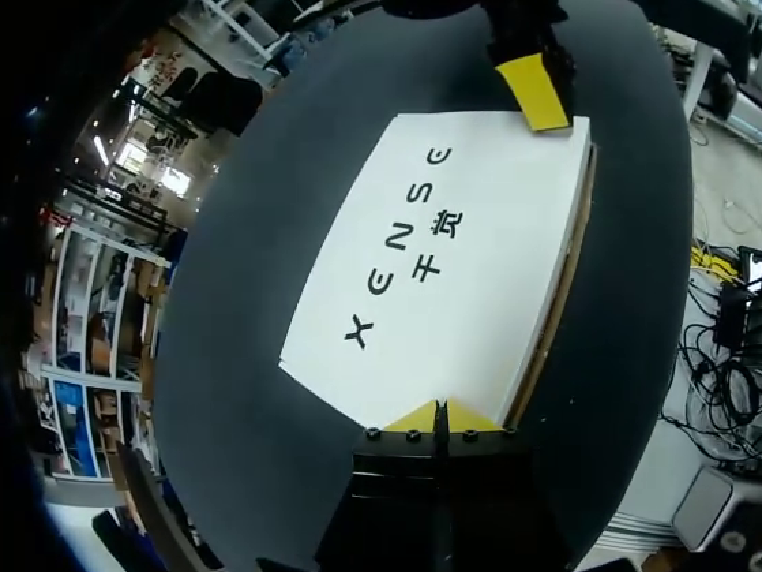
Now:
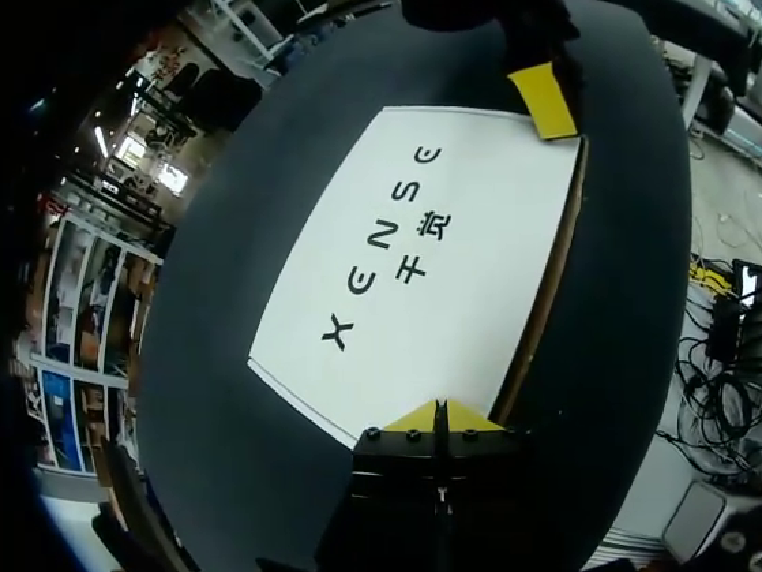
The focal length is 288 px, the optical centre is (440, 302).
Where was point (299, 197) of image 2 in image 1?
[315, 201]
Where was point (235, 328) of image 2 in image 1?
[260, 331]
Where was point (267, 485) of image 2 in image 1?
[300, 478]
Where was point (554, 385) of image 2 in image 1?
[565, 377]
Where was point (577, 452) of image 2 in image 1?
[587, 438]
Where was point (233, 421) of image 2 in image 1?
[263, 420]
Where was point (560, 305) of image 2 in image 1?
[571, 304]
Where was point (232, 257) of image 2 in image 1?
[251, 262]
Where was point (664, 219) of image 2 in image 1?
[668, 218]
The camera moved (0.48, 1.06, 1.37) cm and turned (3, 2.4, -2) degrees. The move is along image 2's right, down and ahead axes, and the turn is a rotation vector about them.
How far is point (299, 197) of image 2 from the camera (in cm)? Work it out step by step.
Match in image 1: (315, 201)
Lens distortion: too large to triangulate
Depth ≈ 24.4 cm
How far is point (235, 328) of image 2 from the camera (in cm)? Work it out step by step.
Match in image 1: (260, 331)
Lens distortion: too large to triangulate
Depth ≈ 22.8 cm
